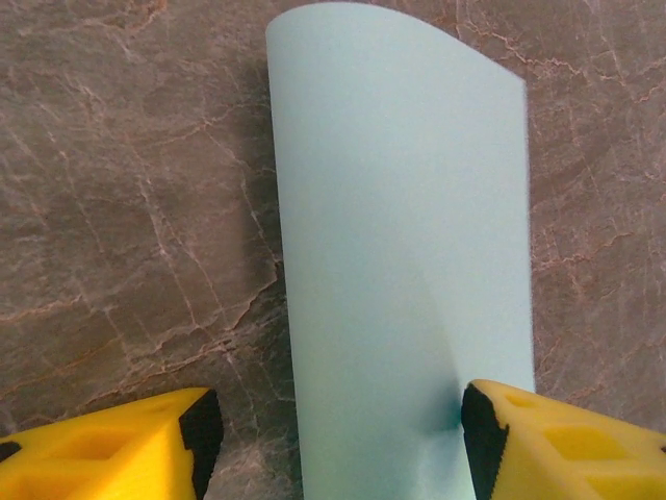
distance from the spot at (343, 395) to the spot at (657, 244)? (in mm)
170 millimeters.
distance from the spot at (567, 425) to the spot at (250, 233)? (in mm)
73 millimeters.
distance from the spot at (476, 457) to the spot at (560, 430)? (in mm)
22 millimeters.
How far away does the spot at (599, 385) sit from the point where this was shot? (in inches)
6.5 inches.
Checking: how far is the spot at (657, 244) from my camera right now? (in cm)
18.0 centimeters.
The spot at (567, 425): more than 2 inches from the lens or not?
Yes.
